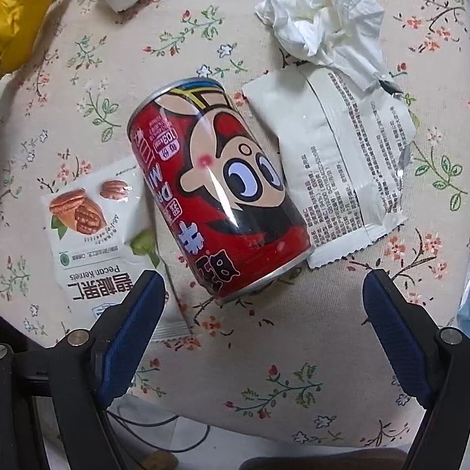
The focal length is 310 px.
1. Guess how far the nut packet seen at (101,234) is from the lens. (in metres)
About 0.137 m.
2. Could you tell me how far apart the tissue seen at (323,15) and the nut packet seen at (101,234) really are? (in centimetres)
About 14.8 cm.
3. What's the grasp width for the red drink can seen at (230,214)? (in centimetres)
About 4.6 cm.
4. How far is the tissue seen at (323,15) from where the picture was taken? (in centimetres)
About 12.6 cm.
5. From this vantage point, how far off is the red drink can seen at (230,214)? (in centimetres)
About 10.6 cm.
